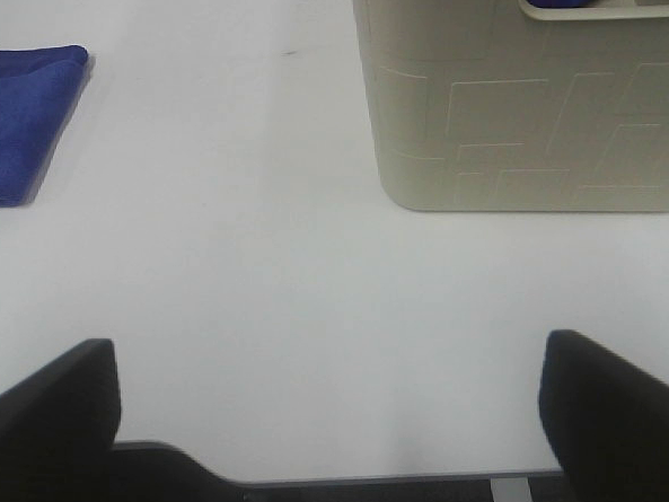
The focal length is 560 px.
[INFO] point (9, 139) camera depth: 42.4 centimeters
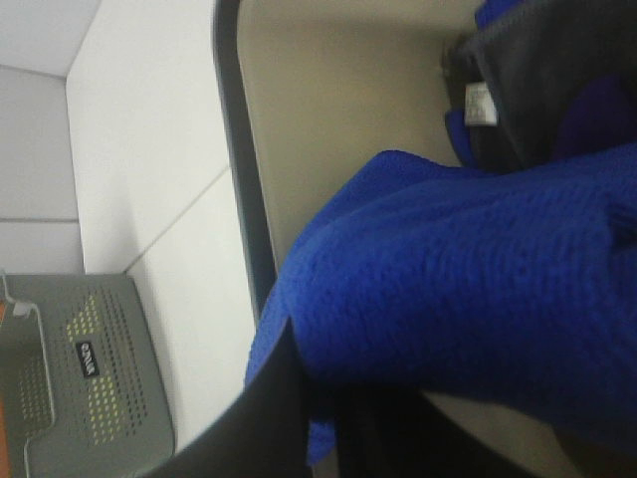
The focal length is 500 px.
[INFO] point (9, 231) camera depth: 94.0 centimeters
